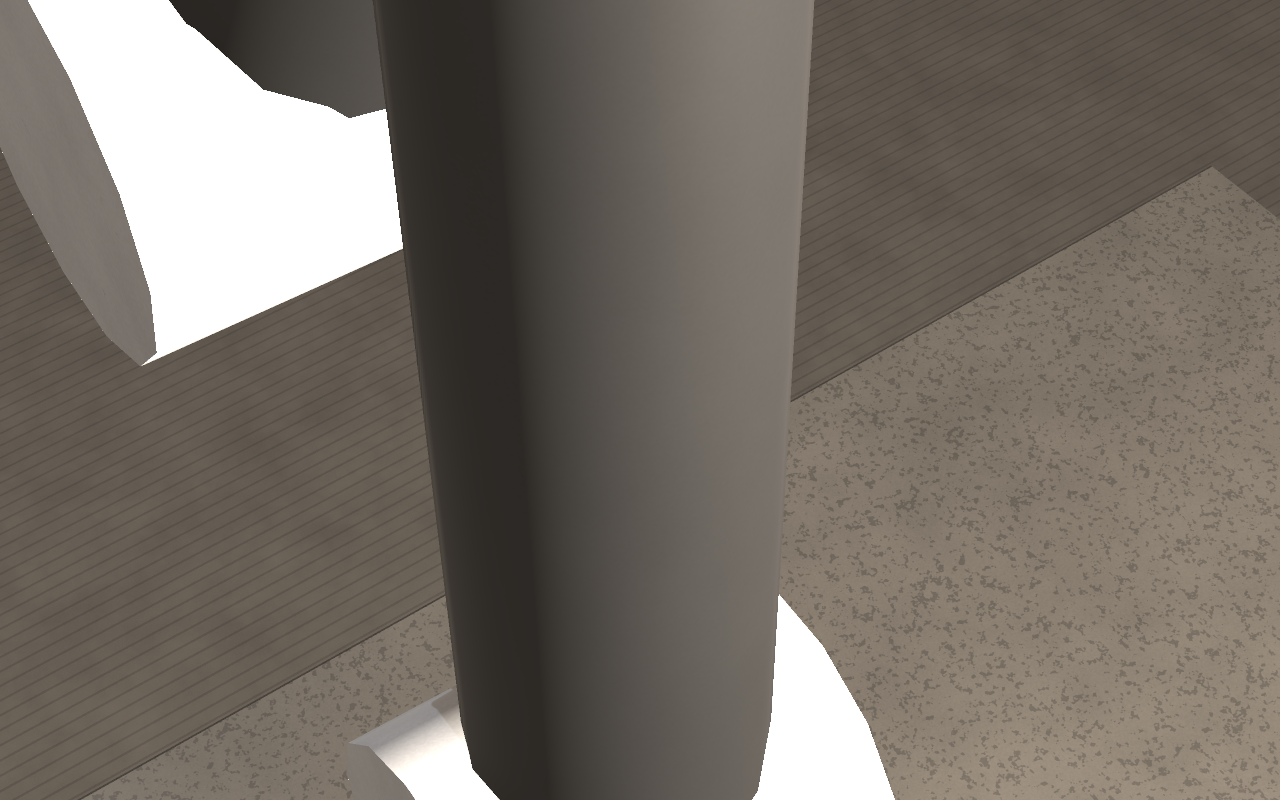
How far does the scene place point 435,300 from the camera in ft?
1.17

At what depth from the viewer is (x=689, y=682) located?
1.374ft

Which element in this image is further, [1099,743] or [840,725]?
[1099,743]

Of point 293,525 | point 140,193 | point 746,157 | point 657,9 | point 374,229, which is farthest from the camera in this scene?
point 293,525

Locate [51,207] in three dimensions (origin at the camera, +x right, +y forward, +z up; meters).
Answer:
(-0.104, 0.403, 0.034)

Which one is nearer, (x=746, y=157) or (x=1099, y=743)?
(x=746, y=157)

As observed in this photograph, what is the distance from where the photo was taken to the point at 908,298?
2.02 meters

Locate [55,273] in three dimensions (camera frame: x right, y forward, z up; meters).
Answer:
(-0.523, 2.039, 0.113)

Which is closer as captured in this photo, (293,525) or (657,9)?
(657,9)

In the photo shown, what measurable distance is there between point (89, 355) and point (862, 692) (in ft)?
4.44

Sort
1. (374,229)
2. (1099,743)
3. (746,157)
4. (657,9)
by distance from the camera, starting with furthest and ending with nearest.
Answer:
(1099,743) > (374,229) > (746,157) > (657,9)

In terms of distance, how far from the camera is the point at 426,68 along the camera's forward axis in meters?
0.32

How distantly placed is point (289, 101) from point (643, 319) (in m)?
0.07

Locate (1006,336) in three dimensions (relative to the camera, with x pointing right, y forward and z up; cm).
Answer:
(13.6, 84.7, 2.4)

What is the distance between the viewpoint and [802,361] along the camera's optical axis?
6.472ft

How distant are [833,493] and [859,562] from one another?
0.03 meters

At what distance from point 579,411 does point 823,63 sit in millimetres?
1907

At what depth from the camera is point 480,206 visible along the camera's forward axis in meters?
0.33

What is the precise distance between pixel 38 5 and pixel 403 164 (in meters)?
0.06

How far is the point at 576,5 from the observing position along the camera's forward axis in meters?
0.30

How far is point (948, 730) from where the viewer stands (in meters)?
0.74

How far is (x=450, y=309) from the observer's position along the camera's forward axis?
354mm

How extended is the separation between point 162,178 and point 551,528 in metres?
0.09
